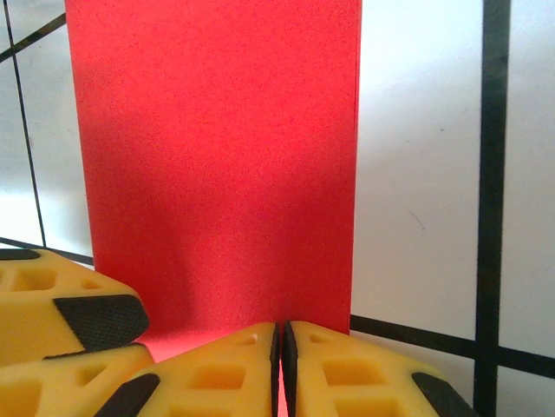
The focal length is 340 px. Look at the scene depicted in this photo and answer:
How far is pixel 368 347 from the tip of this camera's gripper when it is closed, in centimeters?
2.7

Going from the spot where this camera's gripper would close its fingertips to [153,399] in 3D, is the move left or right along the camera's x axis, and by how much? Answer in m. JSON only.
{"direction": "left", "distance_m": 0.023}

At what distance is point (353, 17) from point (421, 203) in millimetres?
41

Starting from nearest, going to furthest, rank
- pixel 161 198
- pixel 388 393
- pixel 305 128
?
1. pixel 388 393
2. pixel 305 128
3. pixel 161 198

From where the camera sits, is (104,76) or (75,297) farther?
(104,76)

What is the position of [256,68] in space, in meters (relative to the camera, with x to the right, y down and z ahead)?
(-0.005, -0.036, 0.085)

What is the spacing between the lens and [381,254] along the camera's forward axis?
0.075 meters

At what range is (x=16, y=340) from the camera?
84 millimetres

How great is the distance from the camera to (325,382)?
0.201ft

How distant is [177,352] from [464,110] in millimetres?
114

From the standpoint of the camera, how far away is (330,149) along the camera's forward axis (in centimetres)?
7.8

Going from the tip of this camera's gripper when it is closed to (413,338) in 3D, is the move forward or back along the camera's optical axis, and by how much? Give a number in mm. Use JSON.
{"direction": "back", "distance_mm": 19}

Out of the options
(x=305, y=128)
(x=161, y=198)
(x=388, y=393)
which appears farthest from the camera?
(x=161, y=198)

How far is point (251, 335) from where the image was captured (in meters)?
0.080

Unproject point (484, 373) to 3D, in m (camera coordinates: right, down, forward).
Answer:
(0.041, 0.032, 0.067)

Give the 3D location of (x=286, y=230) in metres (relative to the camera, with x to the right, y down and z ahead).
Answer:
(0.002, 0.005, 0.088)

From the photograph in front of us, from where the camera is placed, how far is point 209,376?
70 mm

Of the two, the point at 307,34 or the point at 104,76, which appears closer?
the point at 307,34

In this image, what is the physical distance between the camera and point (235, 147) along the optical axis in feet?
0.302

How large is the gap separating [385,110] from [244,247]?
51mm

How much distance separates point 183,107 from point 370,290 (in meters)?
0.072

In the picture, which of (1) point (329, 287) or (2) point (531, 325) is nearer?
(2) point (531, 325)

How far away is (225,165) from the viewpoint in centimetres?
9.5

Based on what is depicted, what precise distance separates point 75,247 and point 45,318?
7.9cm

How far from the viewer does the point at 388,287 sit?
7.6 centimetres

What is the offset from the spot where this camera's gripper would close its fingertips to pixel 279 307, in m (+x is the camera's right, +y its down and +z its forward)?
(-0.001, -0.008, 0.000)

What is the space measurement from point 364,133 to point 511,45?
2.9 centimetres
